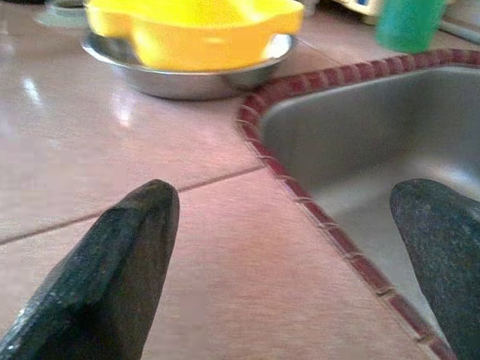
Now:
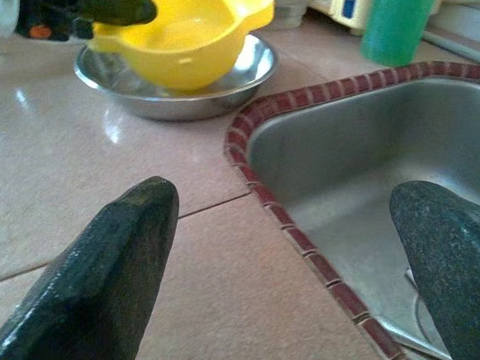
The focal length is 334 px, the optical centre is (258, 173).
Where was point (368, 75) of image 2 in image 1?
[384, 60]
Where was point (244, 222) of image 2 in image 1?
[257, 194]
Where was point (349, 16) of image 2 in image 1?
[363, 3]
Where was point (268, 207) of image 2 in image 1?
[282, 181]
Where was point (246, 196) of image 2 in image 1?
[259, 170]
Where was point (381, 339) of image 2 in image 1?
[409, 316]
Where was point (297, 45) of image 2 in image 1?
[310, 31]
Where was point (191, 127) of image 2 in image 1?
[201, 104]
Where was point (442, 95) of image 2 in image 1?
[460, 83]
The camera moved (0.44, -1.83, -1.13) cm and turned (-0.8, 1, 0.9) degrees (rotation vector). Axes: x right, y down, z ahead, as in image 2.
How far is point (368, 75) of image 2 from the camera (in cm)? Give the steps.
Match in image 1: (384, 60)
Lens distortion: small
With the camera's turn undone = (384, 60) rotated by (0.8, -1, -0.9) degrees = (376, 54)
Shift in y = 54 − 75 = -21 px
Pixels from centre = 54 − 173 = -119 px
Depth = (focal length × move down − pixels from centre × move ahead) / shift = (334 × (-1.83) − (-119) × (-1.13)) / (-21) = (-611.22 − 134.47) / (-21) = -745.69 / (-21) = 35.5 cm
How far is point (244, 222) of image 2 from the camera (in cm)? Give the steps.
Match in image 1: (257, 194)
Lens distortion: small
With the camera's turn undone = (257, 194) rotated by (0.8, -1, -0.9) degrees = (251, 189)
Shift in y = 189 − 222 = -33 px
Pixels from centre = 189 − 173 = 16 px
Depth = (focal length × move down − pixels from centre × move ahead) / shift = (334 × (-1.83) − 16 × (-1.13)) / (-33) = (-611.22 − (-18.08)) / (-33) = -593.14 / (-33) = 18.0 cm
